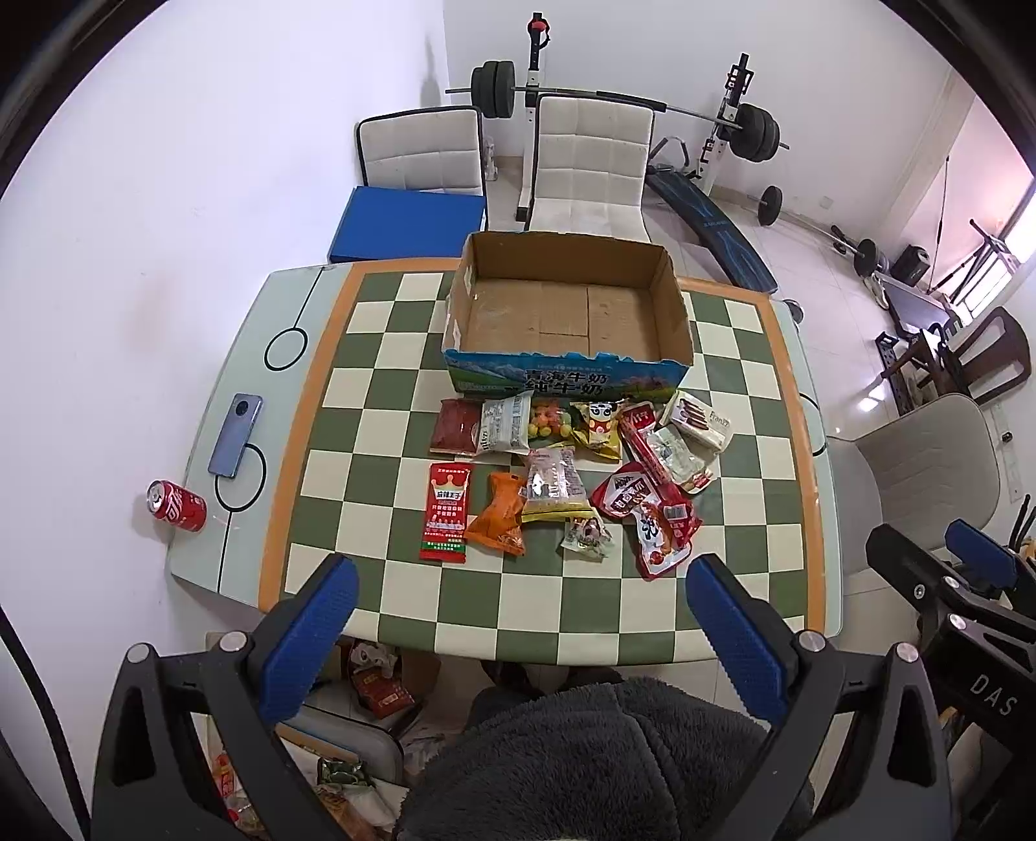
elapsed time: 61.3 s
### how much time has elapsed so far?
61.3 seconds have elapsed.

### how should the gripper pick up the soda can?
gently around its sides, without crushing it

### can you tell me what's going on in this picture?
a checkered table holds an assortment of packaged snacks in front of an empty cardboard box, with chairs and weightlifting gear behind it and gripper jaws in the foreground.

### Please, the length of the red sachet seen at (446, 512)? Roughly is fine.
about 14 cm

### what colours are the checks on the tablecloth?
green and cream

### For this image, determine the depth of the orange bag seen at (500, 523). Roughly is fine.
about 49 cm

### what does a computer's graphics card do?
it processes and renders the images that get shown on the screen.

